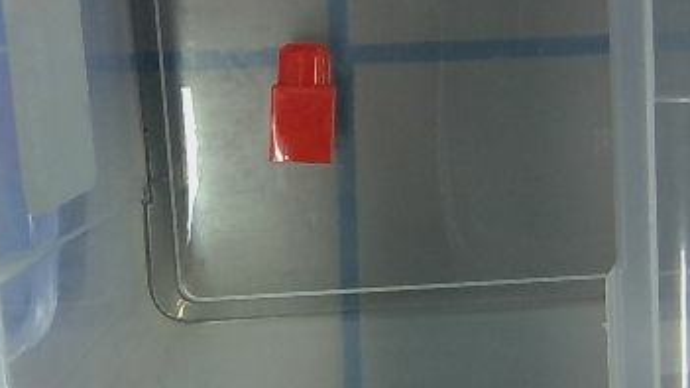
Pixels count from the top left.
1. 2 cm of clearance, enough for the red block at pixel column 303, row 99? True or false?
false
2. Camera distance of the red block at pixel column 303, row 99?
Close to 0.439 m.
